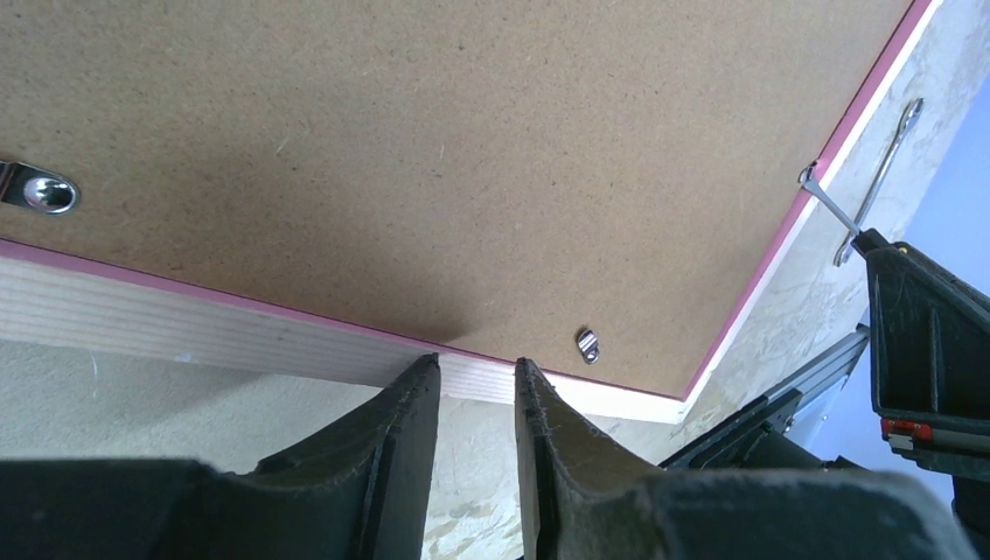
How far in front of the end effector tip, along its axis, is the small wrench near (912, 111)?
Still 26.0 cm.
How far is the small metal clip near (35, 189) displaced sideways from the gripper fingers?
Approximately 7.3 cm left.
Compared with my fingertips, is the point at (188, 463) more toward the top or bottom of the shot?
The point at (188, 463) is closer to the bottom edge than the fingertips.
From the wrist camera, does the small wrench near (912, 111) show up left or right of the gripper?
Hmm, right.
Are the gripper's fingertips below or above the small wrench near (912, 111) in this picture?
The gripper's fingertips appear below the small wrench near (912, 111) in the picture.
